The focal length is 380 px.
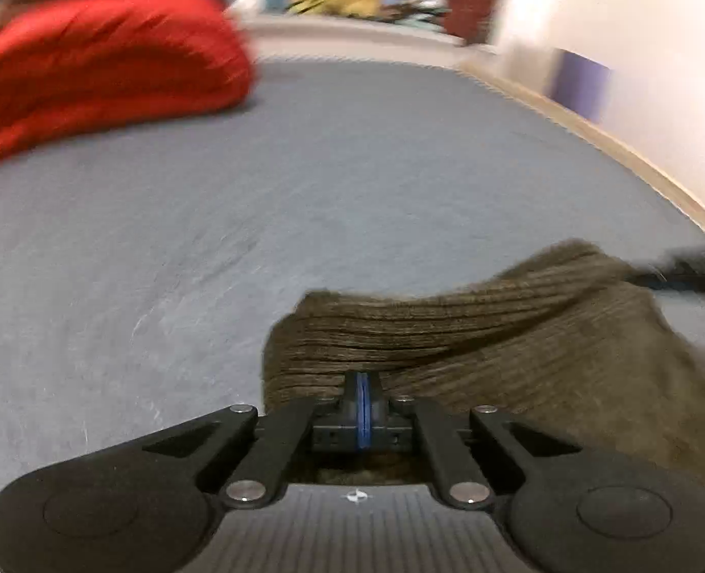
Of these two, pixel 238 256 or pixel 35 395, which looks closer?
pixel 35 395

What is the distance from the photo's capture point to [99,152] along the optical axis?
1.739 feet

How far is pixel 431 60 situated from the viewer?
51.06 inches

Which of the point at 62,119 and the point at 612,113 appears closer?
the point at 62,119

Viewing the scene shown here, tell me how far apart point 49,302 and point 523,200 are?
23.47 inches

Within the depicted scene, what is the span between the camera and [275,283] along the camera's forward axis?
1.098 feet

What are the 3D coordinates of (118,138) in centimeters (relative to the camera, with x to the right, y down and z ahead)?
(-42.7, -27.1, 57.5)

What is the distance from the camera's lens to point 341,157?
54.5 cm

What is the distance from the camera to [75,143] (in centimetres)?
56.2

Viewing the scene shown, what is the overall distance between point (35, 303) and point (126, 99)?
46.0 centimetres

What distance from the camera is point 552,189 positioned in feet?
1.859

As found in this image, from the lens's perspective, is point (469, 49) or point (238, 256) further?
point (469, 49)

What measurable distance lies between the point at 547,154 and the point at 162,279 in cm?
74.3

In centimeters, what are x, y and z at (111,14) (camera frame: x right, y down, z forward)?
(-42.3, -47.6, 45.0)

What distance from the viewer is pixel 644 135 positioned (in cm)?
101.1

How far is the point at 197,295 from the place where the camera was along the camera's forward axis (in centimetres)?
31.3

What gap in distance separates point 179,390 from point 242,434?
0.187 meters

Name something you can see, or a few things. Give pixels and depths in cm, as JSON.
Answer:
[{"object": "grey bed sheet", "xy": [217, 233], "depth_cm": 38.0}, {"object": "red folded cloth", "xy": [100, 64], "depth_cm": 47.4}]
